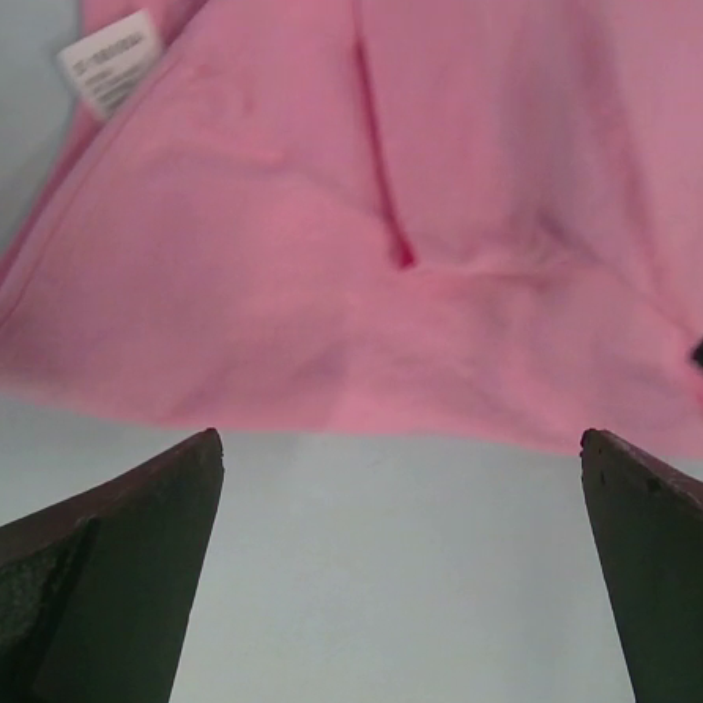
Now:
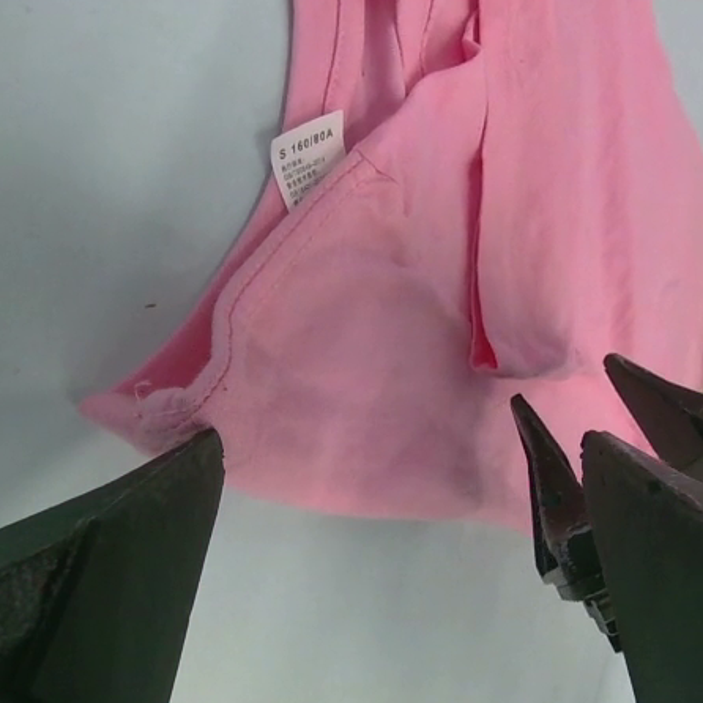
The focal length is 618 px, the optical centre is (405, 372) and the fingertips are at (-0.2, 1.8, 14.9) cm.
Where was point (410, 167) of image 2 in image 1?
[246, 58]
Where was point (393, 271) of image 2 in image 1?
[250, 169]
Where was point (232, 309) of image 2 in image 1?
[54, 231]
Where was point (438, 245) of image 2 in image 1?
[312, 136]
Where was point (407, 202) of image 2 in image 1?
[249, 95]
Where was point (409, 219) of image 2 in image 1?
[256, 113]
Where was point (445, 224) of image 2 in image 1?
[320, 114]
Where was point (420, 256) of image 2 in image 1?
[285, 150]
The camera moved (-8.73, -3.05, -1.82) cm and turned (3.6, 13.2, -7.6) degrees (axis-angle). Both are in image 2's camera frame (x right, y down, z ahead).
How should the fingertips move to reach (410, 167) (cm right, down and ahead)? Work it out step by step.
Same point in image 1: (246, 58)
Lens distortion: small
Without the rotation = (246, 58) rotated by (-3.6, -13.2, 7.6) degrees = (135, 54)
Disparity in x = 135 - 410 = -275 px
Pixels from centre = 135 - 405 = -270 px
Depth = (focal length · move right - pixels from centre · move ahead) / disparity = (618 · (-8.73) - (-270) · (-1.82)) / (-275) = (-5395.14 - 491.4) / (-275) = -5886.54 / (-275) = 21.4 cm
Right of the camera = (x - centre x) · depth / focal length = (410 - 405) · 21.4 / 618 = 0.2 cm
Down from the camera = (y - centre y) · depth / focal length = (167 - 372) · 21.4 / 618 = -7.1 cm
From the fingertips = (right, down, depth) - fingertips = (0.2, -7.1, 21.4) - (-0.2, 1.8, 14.9) = (0.4, -8.9, 6.5) cm
Would closing now pinch that exact spot? no
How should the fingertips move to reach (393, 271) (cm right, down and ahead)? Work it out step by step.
Same point in image 1: (250, 169)
Lens distortion: small
Without the rotation = (250, 169) rotated by (-3.6, -13.2, 7.6) degrees = (121, 167)
Disparity in x = 121 - 393 = -272 px
Pixels from centre = 121 - 405 = -284 px
Depth = (focal length · move right - pixels from centre · move ahead) / disparity = (618 · (-8.73) - (-284) · (-1.82)) / (-272) = (-5395.14 - 516.88) / (-272) = -5912.02 / (-272) = 21.7 cm
Right of the camera = (x - centre x) · depth / focal length = (393 - 405) · 21.7 / 618 = -0.4 cm
Down from the camera = (y - centre y) · depth / focal length = (271 - 372) · 21.7 / 618 = -3.5 cm
From the fingertips = (right, down, depth) - fingertips = (-0.4, -3.5, 21.7) - (-0.2, 1.8, 14.9) = (-0.2, -5.3, 6.8) cm
Would closing now pinch that exact spot? no
